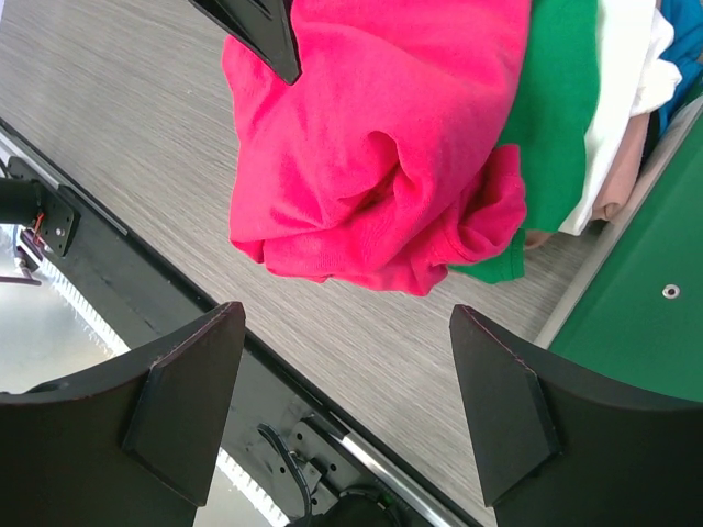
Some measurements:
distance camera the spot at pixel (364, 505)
32.5 cm.
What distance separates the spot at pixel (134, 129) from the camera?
50.6 cm.
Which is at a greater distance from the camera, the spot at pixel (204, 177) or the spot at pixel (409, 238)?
The spot at pixel (204, 177).
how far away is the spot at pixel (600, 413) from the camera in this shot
6.1 cm.
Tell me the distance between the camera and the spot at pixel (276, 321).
40.5 cm.
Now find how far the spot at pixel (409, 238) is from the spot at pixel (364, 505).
24.9 cm.
